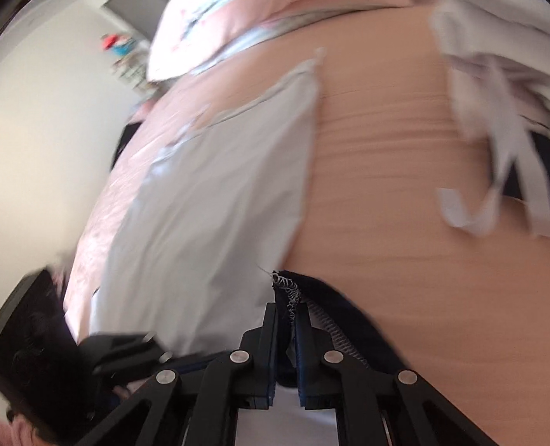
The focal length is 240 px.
From where the picture was taken, point 356,59 is about 21.9 cm away.
Between point 360,205 and point 270,194, the one lying at greater depth is point 270,194.
The camera sees point 257,145 at a depth of 22.3 cm.
Along the camera's viewing axis, point 376,204 is 12.3 cm out.
Point 207,113 has a depth from the camera of 39.6 cm.
